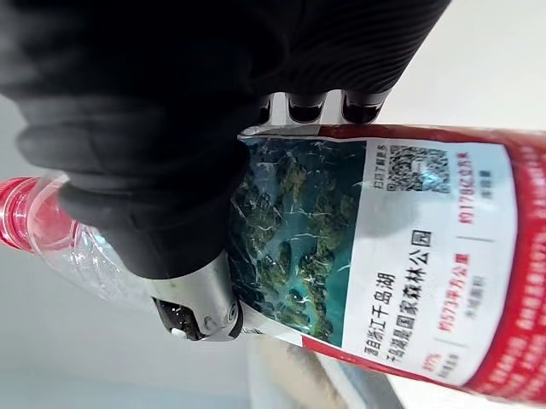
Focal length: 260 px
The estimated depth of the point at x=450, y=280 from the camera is 6.2 cm.
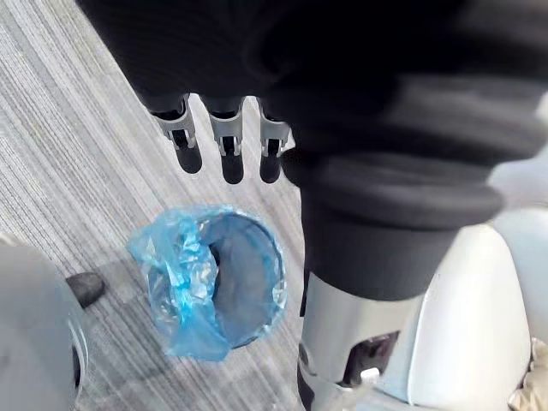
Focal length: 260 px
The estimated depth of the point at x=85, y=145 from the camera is 56.2 cm.
